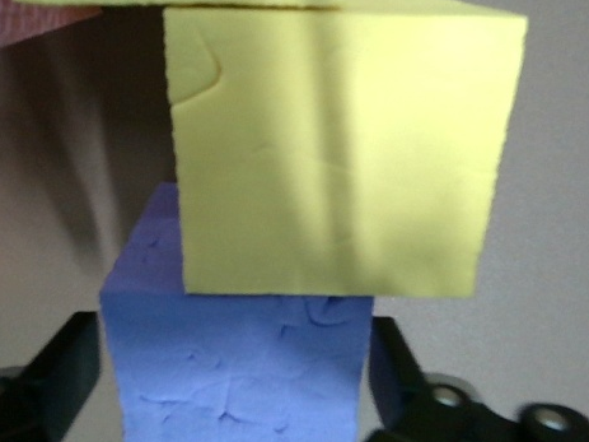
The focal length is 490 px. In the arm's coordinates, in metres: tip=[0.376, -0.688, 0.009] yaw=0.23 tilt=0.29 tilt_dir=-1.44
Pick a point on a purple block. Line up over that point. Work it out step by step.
Purple block: pixel (238, 370)
Spot straight below the gripper: (235, 344)
Gap right in the image ≈ 0.006 m
Gap up in the image ≈ 0.028 m, ignoring height (the point only appears below the landing spot because of the viewpoint)
Image right, in the arm's axes = (cos(yaw), sin(yaw)) = (cos(0.23), sin(0.23)) = (0.974, 0.228)
Image up, in the arm's axes = (-sin(yaw), cos(yaw)) = (-0.228, 0.974)
Move = gap right * image right + gap up * image up = 0.006 * (0.974, 0.228) + 0.028 * (-0.228, 0.974) = (-0.001, 0.029) m
Target = tip + move = (0.376, -0.688) + (-0.001, 0.029) = (0.375, -0.659) m
Length of the move = sqrt((-0.001)^2 + 0.029^2) = 0.029 m
Lined up before the move (within 0.02 m)? 0.029 >= 0.02, so no
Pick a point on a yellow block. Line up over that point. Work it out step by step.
Yellow block: pixel (339, 154)
Spot straight below the gripper: (235, 344)
Gap right in the image ≈ 0.027 m
Gap up in the image ≈ 0.084 m
Image right, in the arm's axes = (cos(yaw), sin(yaw)) = (cos(0.23), sin(0.23)) = (0.974, 0.228)
Image up, in the arm's axes = (-sin(yaw), cos(yaw)) = (-0.228, 0.974)
Move = gap right * image right + gap up * image up = 0.027 * (0.974, 0.228) + 0.084 * (-0.228, 0.974) = (0.007, 0.088) m
Target = tip + move = (0.376, -0.688) + (0.007, 0.088) = (0.383, -0.600) m
Length of the move = sqrt(0.007^2 + 0.088^2) = 0.088 m
Lined up before the move (within 0.02 m)? 0.088 >= 0.02, so no
